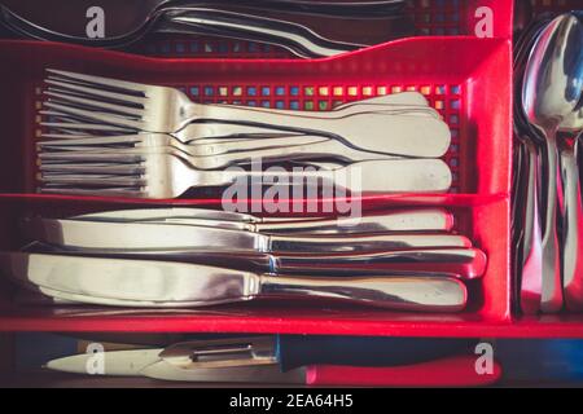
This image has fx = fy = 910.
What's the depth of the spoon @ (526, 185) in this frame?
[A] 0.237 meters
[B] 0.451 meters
B
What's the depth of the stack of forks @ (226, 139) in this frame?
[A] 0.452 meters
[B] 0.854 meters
A
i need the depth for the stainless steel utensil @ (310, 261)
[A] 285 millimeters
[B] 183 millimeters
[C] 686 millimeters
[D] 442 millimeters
D
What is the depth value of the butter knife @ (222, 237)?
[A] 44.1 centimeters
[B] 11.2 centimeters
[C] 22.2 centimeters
A
